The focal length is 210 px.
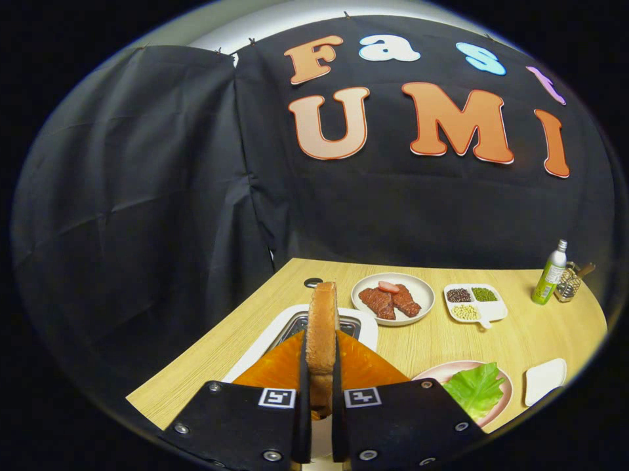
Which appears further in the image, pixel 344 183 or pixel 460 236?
pixel 344 183

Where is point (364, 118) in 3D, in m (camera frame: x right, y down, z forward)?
(0.168, -0.470, 0.628)

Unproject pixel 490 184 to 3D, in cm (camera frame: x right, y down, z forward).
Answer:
(57.1, -20.2, 50.9)

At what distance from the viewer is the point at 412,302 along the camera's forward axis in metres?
0.441

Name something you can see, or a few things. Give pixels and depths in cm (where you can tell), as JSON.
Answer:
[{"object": "wooden desk", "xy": [420, 340], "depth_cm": 33.8}, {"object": "white toaster", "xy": [365, 331], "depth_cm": 19.1}, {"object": "small white tray", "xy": [545, 380]}, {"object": "leafy greens", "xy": [474, 388]}, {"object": "white plate", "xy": [424, 304], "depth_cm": 43.4}, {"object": "green bottle", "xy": [549, 274]}]

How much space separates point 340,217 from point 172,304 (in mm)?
748

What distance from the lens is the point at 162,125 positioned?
21.12 inches

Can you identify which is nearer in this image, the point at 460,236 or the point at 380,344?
the point at 380,344

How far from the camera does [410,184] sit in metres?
0.649

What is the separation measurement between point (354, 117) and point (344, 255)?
24.43 inches

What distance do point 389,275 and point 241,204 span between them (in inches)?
25.32

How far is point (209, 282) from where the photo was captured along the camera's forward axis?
2.450 feet

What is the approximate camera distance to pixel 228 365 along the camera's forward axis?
11.95 inches

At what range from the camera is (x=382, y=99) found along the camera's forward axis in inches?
22.41

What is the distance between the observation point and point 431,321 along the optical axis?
15.23 inches

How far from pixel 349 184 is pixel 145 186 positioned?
725mm

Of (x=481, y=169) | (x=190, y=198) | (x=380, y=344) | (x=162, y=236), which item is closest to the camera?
(x=380, y=344)

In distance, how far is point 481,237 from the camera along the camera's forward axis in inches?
22.89
